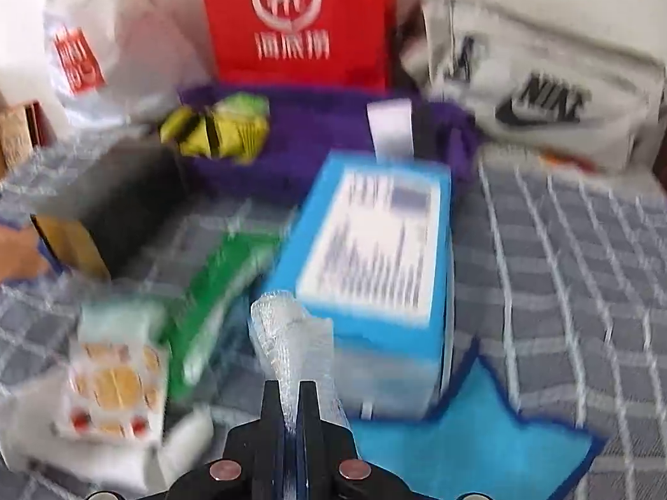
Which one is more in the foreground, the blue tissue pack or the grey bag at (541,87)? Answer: blue tissue pack
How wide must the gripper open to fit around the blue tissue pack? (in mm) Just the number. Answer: 90
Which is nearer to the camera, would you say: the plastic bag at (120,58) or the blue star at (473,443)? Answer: blue star
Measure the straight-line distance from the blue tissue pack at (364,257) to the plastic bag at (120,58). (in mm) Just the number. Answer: 424
